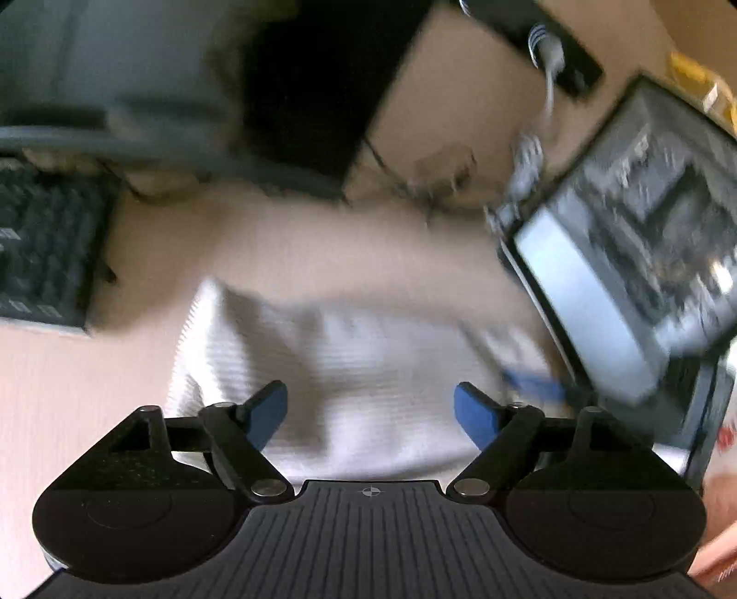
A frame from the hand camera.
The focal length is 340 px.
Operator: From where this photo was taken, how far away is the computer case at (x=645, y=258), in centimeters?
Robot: Roughly 31.7 cm.
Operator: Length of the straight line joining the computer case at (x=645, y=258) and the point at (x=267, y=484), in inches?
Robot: 17.6 in or so.
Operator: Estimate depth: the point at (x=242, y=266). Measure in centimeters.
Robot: That's 28.9 cm.
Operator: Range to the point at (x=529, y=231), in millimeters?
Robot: Around 489 mm.
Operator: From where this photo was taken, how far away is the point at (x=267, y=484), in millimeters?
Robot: Its depth is about 62 mm.
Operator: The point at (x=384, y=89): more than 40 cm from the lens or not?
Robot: No.
